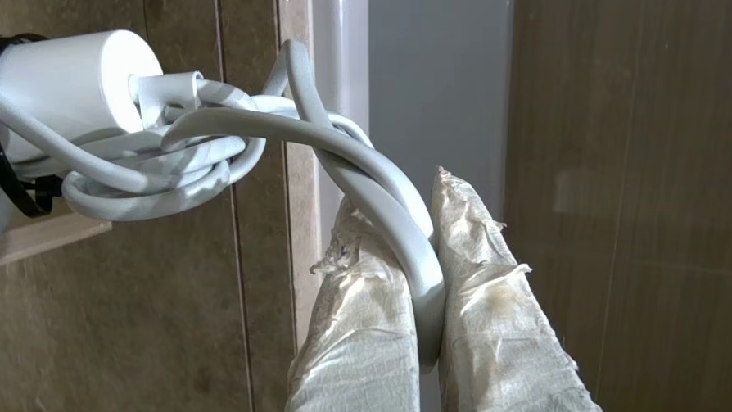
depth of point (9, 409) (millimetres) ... 796
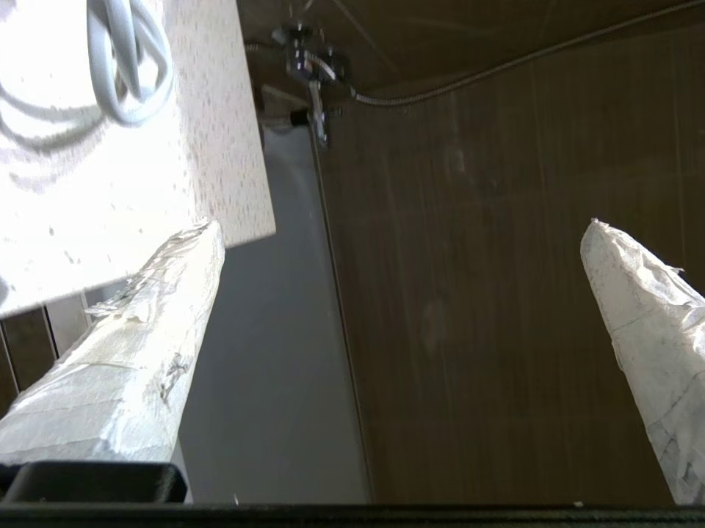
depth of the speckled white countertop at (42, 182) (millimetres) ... 191
